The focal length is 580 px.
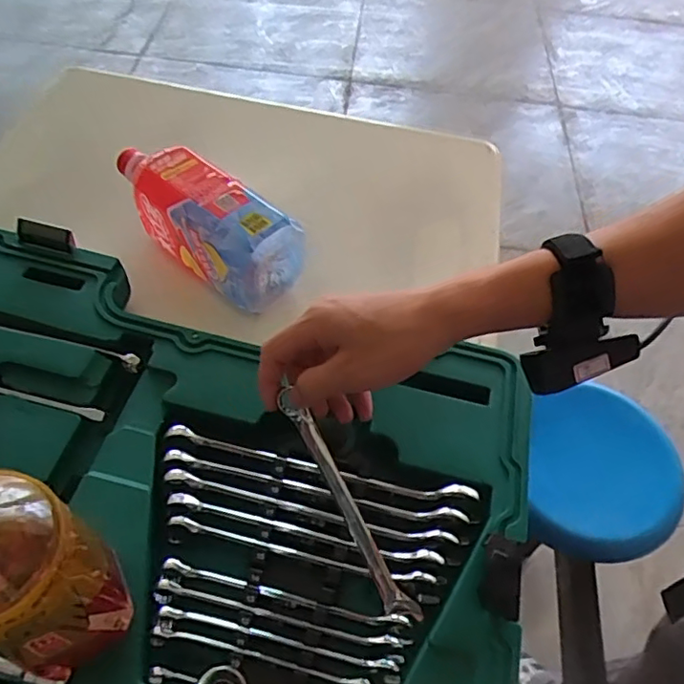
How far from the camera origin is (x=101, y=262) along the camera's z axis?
1.685 feet

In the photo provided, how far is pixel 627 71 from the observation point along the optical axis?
90.02 inches

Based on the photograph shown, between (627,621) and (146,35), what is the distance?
2446mm

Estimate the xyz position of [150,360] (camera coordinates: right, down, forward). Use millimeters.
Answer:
(-154, 15, 467)

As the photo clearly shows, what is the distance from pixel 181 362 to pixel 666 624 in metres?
0.644

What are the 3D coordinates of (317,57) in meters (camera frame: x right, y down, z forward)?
(-0.093, -1.085, 2.225)

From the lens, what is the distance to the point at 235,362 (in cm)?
47.1

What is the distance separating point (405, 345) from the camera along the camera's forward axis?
13.99 inches

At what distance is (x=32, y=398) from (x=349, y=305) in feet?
0.872

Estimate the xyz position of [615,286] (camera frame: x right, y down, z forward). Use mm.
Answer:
(162, -33, 345)

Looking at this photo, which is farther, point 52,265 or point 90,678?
point 52,265

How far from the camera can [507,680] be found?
1.170 feet

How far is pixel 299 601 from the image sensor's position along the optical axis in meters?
0.386

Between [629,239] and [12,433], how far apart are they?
0.447 meters

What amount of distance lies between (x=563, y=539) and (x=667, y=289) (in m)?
0.569

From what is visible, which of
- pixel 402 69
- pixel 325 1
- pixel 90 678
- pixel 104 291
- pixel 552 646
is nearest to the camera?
pixel 90 678

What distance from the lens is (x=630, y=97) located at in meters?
2.196

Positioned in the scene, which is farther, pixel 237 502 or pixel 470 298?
pixel 237 502

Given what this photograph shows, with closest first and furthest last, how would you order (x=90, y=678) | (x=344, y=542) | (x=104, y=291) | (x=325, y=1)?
(x=90, y=678)
(x=344, y=542)
(x=104, y=291)
(x=325, y=1)

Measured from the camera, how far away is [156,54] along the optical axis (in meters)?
2.221

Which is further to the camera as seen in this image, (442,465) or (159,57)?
(159,57)

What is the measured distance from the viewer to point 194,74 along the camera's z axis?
84.55 inches

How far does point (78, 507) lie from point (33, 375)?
12.2cm
